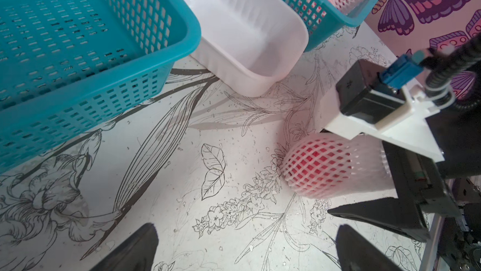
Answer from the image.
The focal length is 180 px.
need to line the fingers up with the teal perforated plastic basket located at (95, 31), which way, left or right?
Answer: left
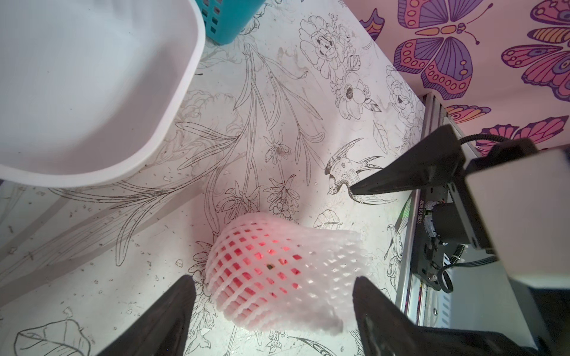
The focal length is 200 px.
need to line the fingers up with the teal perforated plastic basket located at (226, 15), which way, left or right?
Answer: left
